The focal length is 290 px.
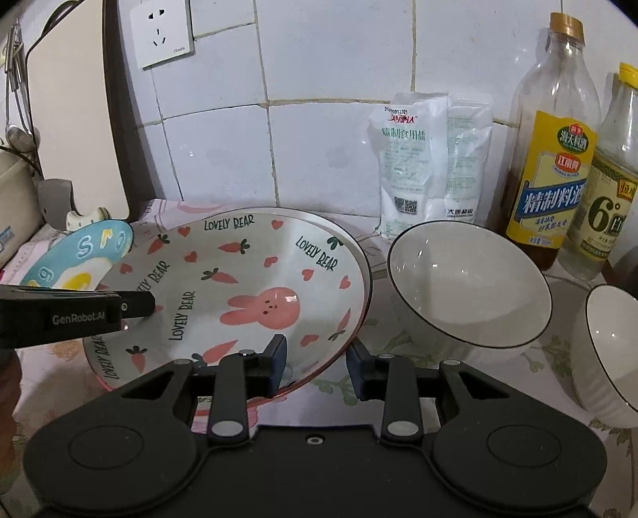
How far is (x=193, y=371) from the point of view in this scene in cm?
8.6

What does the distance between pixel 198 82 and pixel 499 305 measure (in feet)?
1.243

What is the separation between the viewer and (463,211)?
0.835 feet

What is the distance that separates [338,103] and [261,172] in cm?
12.7

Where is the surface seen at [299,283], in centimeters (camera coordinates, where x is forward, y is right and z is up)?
(21.3, -1.0, -0.4)

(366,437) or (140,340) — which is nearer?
(366,437)

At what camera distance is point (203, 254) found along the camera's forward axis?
9.30 inches

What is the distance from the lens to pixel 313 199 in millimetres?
348

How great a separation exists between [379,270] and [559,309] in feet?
0.619

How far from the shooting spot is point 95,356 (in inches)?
4.99

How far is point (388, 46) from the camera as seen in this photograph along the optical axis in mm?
208

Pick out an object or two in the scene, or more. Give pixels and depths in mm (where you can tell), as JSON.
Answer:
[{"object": "white bowl", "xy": [469, 283], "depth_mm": 215}, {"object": "black-rimmed plate", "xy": [370, 279]}]

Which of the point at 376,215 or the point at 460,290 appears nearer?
the point at 460,290

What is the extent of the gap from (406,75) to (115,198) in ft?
1.302

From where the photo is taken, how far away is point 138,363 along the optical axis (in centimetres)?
14.8

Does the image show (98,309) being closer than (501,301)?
Yes

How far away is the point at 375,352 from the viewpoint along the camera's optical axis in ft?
0.669

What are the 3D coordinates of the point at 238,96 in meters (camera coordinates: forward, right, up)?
(0.277, -0.083, 0.199)
